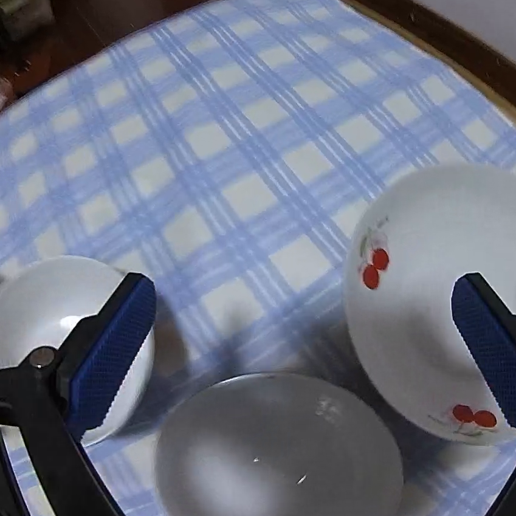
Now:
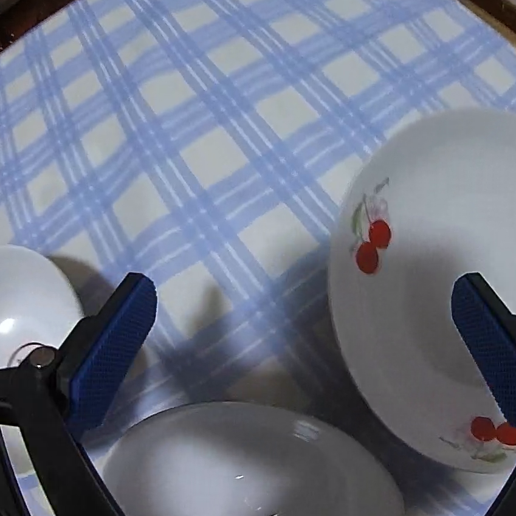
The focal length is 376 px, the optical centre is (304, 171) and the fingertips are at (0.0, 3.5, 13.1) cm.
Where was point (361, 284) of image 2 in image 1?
[367, 297]
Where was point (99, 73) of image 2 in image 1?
[145, 117]
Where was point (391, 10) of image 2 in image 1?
[394, 77]
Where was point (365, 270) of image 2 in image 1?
[369, 286]
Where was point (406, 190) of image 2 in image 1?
[402, 226]
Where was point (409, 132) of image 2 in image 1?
[405, 181]
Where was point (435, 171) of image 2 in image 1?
[425, 212]
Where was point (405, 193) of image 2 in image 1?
[401, 228]
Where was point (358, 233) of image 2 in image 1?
[364, 258]
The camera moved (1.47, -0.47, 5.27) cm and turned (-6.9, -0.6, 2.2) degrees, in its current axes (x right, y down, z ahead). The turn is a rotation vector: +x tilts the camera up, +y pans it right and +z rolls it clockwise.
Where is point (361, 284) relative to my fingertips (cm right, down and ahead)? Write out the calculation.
In image 1: (367, 297)
Lens distortion: too large to triangulate
Estimated depth ≈ 15.8 cm
Right of the camera ≈ 2.5 cm
Down from the camera ≈ 4.9 cm
Offset = (right, down, depth) − fingertips = (2.5, 4.9, 15.8) − (0.0, 3.5, 13.1) = (2.5, 1.4, 2.7) cm
Is that point where the fingertips would close? no
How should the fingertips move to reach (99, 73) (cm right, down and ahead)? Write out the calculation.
In image 1: (145, 117)
Lens distortion: too large to triangulate
Estimated depth ≈ 23.5 cm
Right of the camera ≈ -14.7 cm
Down from the camera ≈ -7.1 cm
Offset = (right, down, depth) − fingertips = (-14.7, -7.1, 23.5) − (0.0, 3.5, 13.1) = (-14.7, -10.6, 10.4) cm
Is that point where the fingertips would close? no
